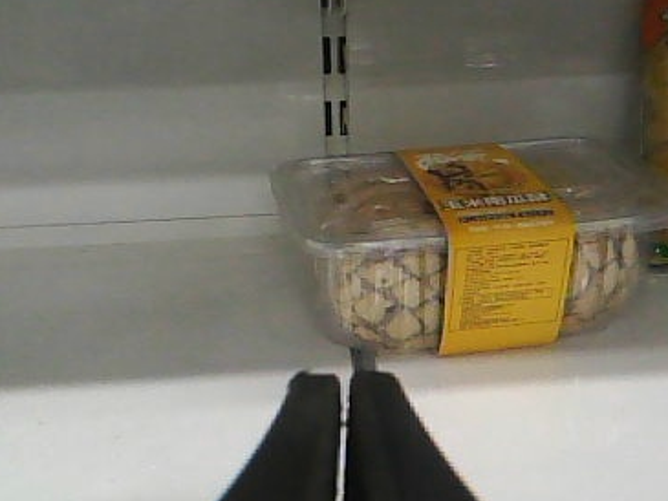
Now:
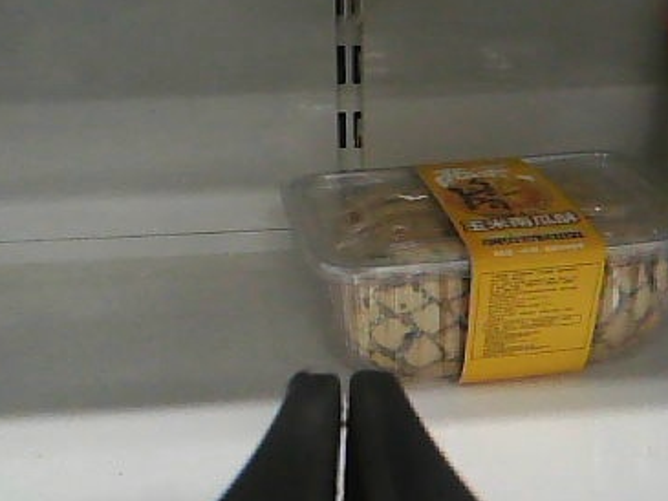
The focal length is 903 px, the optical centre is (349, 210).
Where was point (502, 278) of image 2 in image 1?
[477, 253]
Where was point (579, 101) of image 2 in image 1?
[555, 90]
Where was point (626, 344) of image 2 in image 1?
[597, 317]
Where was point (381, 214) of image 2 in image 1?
[364, 196]
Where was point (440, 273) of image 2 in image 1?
[418, 249]
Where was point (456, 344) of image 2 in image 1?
[435, 317]
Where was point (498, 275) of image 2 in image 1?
[473, 250]
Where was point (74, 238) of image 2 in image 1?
[70, 223]
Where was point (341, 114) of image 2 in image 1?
[327, 103]
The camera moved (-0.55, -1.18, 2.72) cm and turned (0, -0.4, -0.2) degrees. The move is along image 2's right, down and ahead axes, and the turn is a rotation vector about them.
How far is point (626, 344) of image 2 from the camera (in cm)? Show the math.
In image 1: (597, 317)
Lens distortion: small
With the camera's turn undone = (597, 317) rotated by (0, 0.4, 0.2) degrees = (603, 318)
Disparity in y = 318 − 344 = -26 px
Pixels from centre = 318 − 210 = 108 px
Depth = (focal length × move down − pixels from centre × move ahead) / disparity = (903 × (-1.18) − 108 × 2.72) / (-26) = (-1065.54 − 293.76) / (-26) = -1359.3 / (-26) = 52.3 cm
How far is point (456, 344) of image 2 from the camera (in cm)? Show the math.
In image 1: (435, 317)
Lens distortion: small
With the camera's turn undone = (435, 317) rotated by (0, 0.4, 0.2) degrees = (441, 317)
Disparity in y = 317 − 344 = -27 px
Pixels from centre = 317 − 210 = 107 px
Depth = (focal length × move down − pixels from centre × move ahead) / disparity = (903 × (-1.18) − 107 × 2.72) / (-27) = (-1065.54 − 291.04) / (-27) = -1356.58 / (-27) = 50.2 cm
